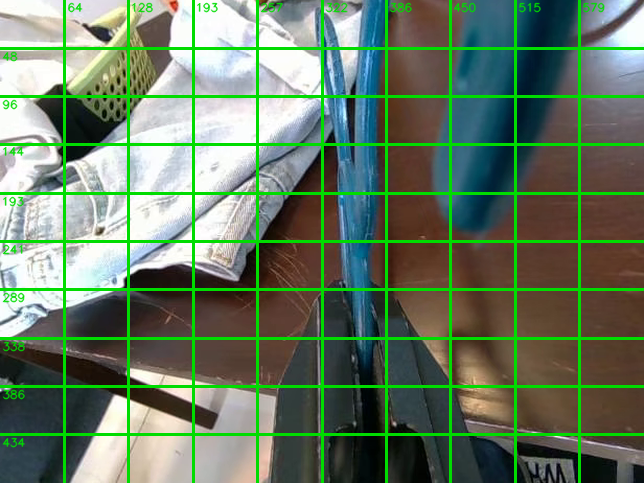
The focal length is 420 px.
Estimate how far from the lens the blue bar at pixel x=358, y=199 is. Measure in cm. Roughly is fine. approx. 9 cm
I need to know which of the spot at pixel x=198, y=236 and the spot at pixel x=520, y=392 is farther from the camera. the spot at pixel x=198, y=236
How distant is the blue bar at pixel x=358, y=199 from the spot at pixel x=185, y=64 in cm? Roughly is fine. approx. 35 cm
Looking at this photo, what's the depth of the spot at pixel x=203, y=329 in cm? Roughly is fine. approx. 24 cm
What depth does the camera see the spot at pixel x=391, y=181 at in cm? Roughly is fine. approx. 24 cm
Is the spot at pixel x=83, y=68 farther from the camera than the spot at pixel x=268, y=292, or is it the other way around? the spot at pixel x=83, y=68
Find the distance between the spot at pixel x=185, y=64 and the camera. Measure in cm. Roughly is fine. approx. 38 cm
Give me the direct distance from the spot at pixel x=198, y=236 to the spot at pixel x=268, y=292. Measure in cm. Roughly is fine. approx. 5 cm
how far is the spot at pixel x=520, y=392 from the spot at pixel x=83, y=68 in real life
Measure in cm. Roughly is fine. approx. 47 cm
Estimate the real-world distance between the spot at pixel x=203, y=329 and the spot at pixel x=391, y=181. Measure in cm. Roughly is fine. approx. 14 cm
